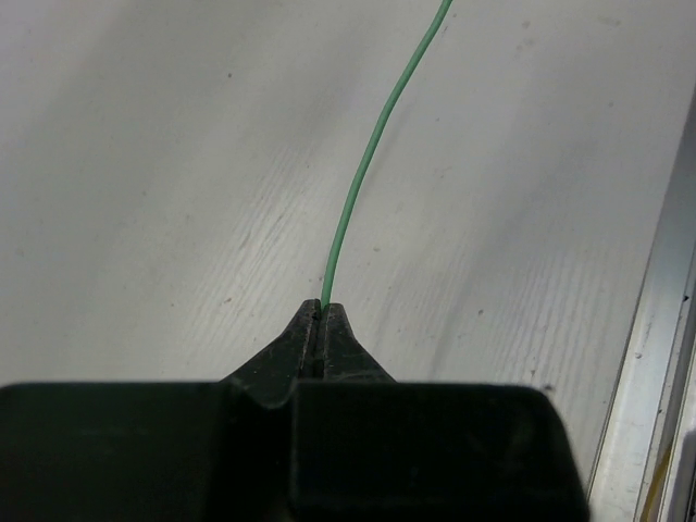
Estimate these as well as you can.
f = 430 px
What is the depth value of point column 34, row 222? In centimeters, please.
roughly 28.5 cm
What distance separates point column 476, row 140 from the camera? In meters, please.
roughly 0.260 m
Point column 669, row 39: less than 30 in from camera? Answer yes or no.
yes
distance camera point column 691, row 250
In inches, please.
roughly 8.7 in
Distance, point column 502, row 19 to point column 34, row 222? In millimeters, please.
roughly 348 mm
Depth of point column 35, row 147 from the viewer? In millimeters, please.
roughly 308 mm
